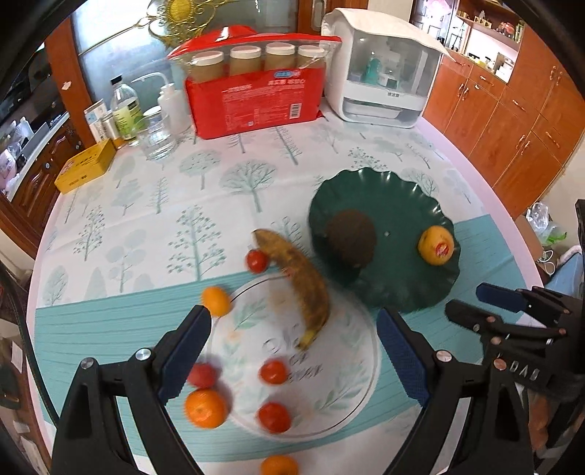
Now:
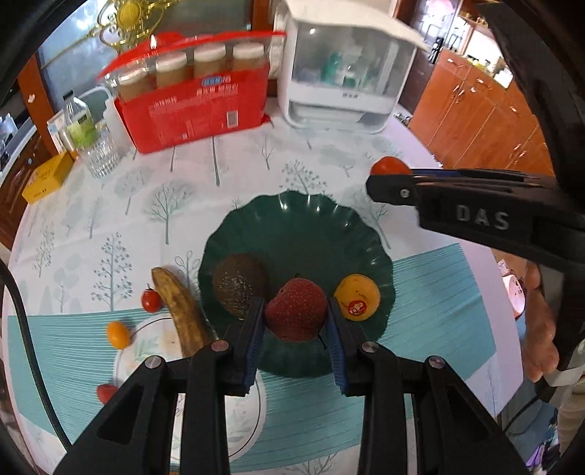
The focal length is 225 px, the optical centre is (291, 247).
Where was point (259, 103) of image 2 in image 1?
[317, 99]
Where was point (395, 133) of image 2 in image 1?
[423, 129]
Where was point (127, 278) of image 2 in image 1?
[216, 246]
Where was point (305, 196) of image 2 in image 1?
[378, 172]
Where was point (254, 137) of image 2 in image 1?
[314, 128]
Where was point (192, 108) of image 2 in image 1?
[262, 97]
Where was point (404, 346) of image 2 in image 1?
[470, 291]
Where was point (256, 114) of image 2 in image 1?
[314, 108]
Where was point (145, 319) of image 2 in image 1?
[246, 283]
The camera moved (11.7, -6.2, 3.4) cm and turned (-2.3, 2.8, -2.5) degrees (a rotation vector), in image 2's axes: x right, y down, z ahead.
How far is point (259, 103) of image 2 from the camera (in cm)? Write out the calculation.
In image 1: (317, 99)
Lens distortion: too large to triangulate
Estimated depth ≈ 37.5 cm
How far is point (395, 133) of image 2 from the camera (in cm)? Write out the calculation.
In image 1: (423, 129)
Lens distortion: too large to triangulate
Estimated depth ≈ 48.8 cm
